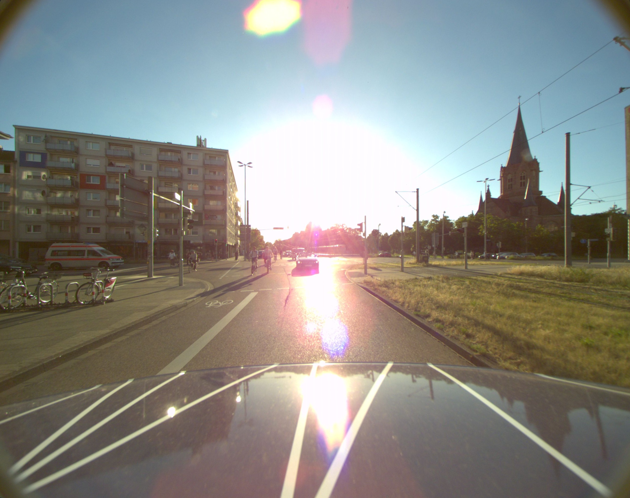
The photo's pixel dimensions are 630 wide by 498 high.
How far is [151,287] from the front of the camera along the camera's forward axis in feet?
35.7

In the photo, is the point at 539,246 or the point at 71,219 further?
the point at 539,246

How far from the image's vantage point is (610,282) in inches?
368

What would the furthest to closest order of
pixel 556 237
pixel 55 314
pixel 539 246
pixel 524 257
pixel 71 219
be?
pixel 539 246 → pixel 556 237 → pixel 524 257 → pixel 71 219 → pixel 55 314

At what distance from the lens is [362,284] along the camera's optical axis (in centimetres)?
982

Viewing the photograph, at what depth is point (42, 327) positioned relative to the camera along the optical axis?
495 cm

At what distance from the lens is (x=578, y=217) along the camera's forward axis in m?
70.7

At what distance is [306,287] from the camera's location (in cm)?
974

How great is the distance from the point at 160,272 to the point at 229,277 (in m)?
7.86

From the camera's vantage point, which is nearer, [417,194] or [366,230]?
[366,230]

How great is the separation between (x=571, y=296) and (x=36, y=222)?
59.7 metres

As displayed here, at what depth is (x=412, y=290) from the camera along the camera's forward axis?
26.1 feet

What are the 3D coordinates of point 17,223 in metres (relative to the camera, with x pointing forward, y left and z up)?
(34.32, 46.30, 4.30)

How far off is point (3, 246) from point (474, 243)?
363ft

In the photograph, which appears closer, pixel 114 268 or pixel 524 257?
pixel 114 268

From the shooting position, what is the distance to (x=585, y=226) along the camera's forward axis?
6649cm

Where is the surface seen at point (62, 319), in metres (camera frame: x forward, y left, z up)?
(5.49, 6.30, -1.69)

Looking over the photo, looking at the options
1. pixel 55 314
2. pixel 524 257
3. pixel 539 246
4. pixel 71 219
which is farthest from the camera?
pixel 539 246

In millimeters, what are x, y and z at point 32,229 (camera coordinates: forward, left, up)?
(35184, 45058, 3422)

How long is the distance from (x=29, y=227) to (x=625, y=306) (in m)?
60.9

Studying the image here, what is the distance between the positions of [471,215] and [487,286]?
3322 inches

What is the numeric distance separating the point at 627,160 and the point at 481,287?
152 ft

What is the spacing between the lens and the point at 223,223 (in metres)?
41.3
